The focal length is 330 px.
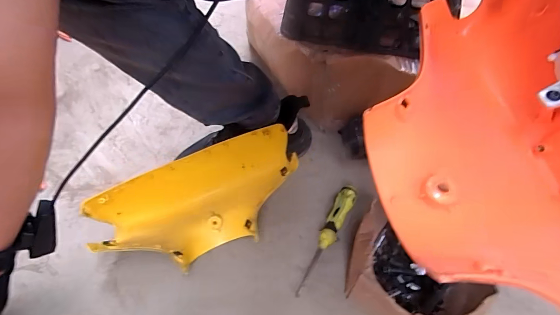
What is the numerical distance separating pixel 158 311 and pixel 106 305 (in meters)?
0.08

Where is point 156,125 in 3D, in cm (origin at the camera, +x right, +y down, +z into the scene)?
(-26.1, -6.7, 69.3)

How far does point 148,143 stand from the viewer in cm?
66.3

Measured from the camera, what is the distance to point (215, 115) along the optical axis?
0.49 metres

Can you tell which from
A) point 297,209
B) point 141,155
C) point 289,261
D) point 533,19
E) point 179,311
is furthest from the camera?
point 141,155

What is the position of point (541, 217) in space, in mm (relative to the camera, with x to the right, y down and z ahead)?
(198, 46, 249)

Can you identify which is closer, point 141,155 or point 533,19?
point 533,19

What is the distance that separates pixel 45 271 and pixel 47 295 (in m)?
0.04

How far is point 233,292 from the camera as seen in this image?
0.49 metres

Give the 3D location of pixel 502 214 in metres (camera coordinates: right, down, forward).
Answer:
(0.182, 0.047, 0.270)

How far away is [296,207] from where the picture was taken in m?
0.59

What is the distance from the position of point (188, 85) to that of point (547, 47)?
36.8 centimetres

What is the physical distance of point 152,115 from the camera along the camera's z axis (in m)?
0.70

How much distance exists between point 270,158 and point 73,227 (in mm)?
347

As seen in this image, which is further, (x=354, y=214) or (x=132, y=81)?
(x=132, y=81)

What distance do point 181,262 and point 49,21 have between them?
1.121 ft

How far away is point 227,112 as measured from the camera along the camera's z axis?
49.4cm

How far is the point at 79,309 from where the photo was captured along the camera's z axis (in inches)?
18.67

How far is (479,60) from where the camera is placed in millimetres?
284

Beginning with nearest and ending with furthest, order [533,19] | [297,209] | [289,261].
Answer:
[533,19], [289,261], [297,209]

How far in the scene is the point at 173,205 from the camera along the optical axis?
529mm

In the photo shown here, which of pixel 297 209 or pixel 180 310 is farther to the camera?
pixel 297 209
